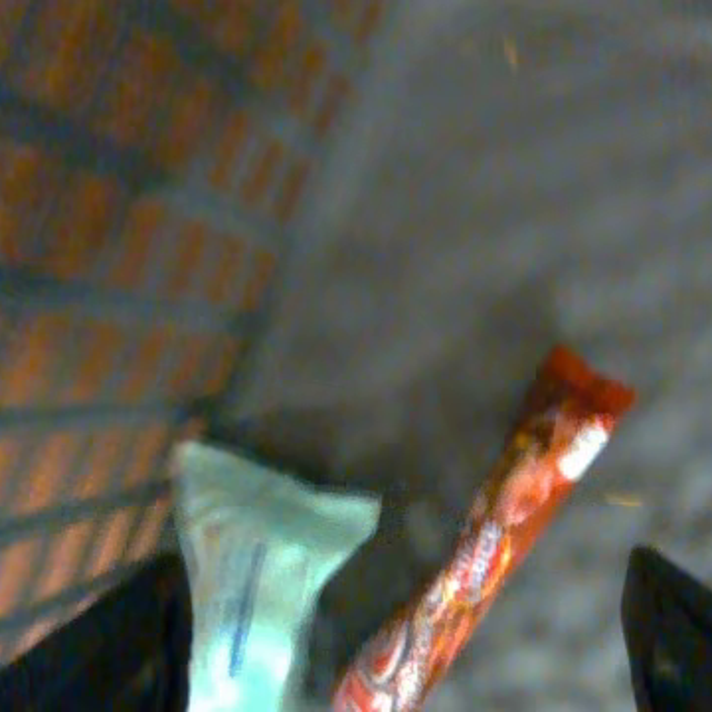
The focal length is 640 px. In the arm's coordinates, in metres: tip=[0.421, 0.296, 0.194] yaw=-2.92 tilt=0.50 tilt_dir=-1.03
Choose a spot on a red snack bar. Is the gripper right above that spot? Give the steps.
Red snack bar: pixel (574, 408)
Where the gripper would land: (478, 451)
Gap right in the picture: about 0.036 m
Gap up in the picture: about 0.020 m
Picture right, in the arm's axes = (cos(yaw), sin(yaw)) = (cos(-2.92), sin(-2.92)) = (-0.976, -0.220)
Picture up, in the arm's axes = (-sin(yaw), cos(yaw)) = (0.220, -0.976)
Move = gap right * picture right + gap up * picture up = 0.036 * (-0.976, -0.220) + 0.020 * (0.220, -0.976) = (-0.031, -0.027) m
Target = tip + move = (0.421, 0.296) + (-0.031, -0.027) = (0.390, 0.269) m
Length of the move = sqrt((-0.031)^2 + (-0.027)^2) = 0.041 m
Lined up (within 0.02 m)? 0.041 >= 0.02, so no
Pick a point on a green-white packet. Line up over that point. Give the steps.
Green-white packet: pixel (271, 533)
Where the gripper would land: (478, 451)
Gap right in the picture: about -0.075 m
Gap up in the picture: about -0.029 m
Picture right, in the arm's axes = (cos(yaw), sin(yaw)) = (cos(-2.92), sin(-2.92)) = (-0.976, -0.220)
Picture up, in the arm's axes = (-sin(yaw), cos(yaw)) = (0.220, -0.976)
Move = gap right * picture right + gap up * picture up = -0.075 * (-0.976, -0.220) + (-0.029) * (0.220, -0.976) = (0.067, 0.045) m
Target = tip + move = (0.421, 0.296) + (0.067, 0.045) = (0.488, 0.341) m
Length of the move = sqrt(0.067^2 + 0.045^2) = 0.081 m
Lined up before the move (within 0.02 m)? 0.081 >= 0.02, so no
